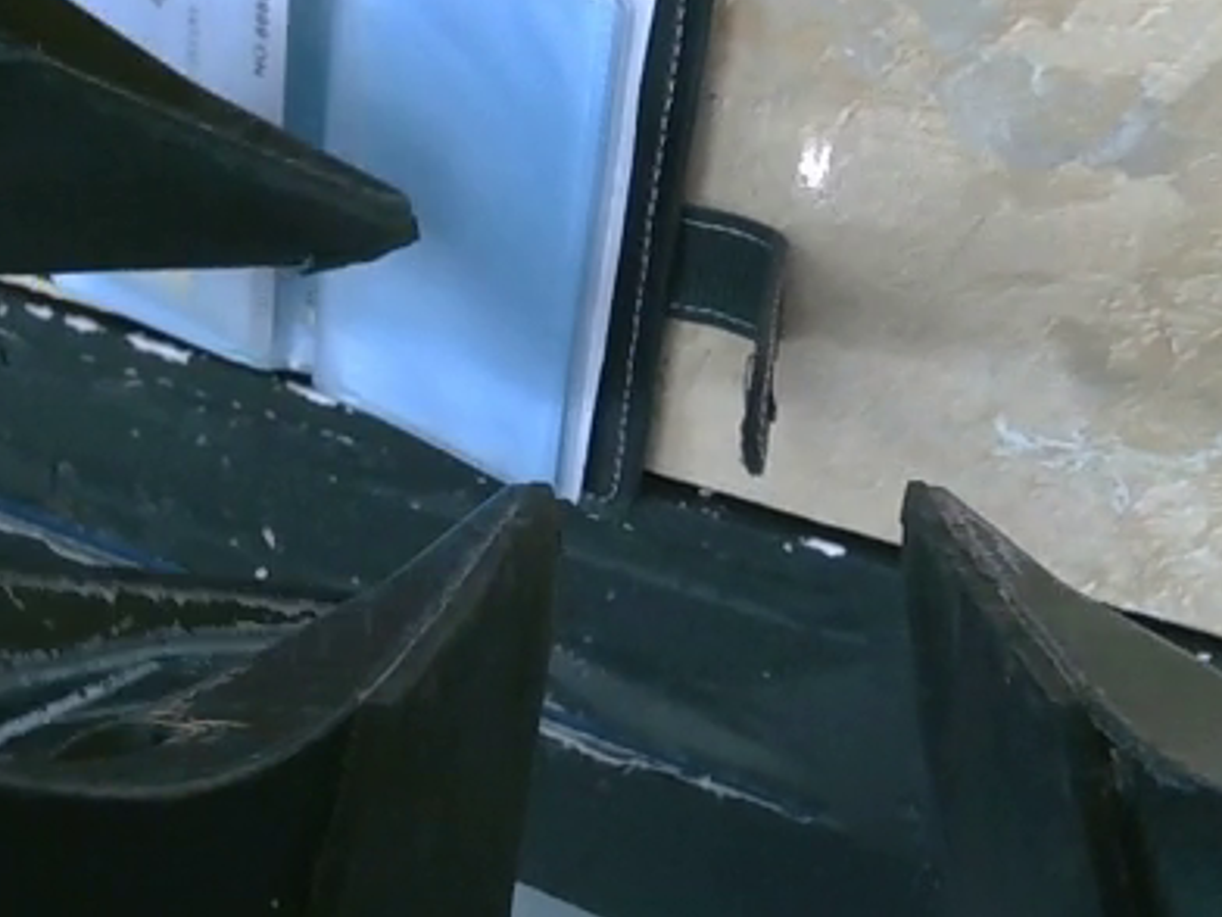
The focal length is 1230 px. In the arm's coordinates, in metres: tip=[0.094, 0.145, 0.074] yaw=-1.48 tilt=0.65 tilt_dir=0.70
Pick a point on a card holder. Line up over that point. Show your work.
Card holder: at (484, 54)
Going straight down, the gripper lands at: (887, 349)
Gap right in the image: about -0.065 m
Gap up in the image: about 0.047 m
Image right, in the arm's axes = (cos(yaw), sin(yaw)) = (cos(-1.48), sin(-1.48)) = (0.091, -0.996)
Image up, in the arm's axes = (-sin(yaw), cos(yaw)) = (0.996, 0.091)
Move = gap right * image right + gap up * image up = -0.065 * (0.091, -0.996) + 0.047 * (0.996, 0.091) = (0.041, 0.069) m
Target = tip + move = (0.094, 0.145) + (0.041, 0.069) = (0.135, 0.214) m
Length of the move = sqrt(0.041^2 + 0.069^2) = 0.080 m
Lined up before moving (within 0.02 m)? 0.080 >= 0.02, so no
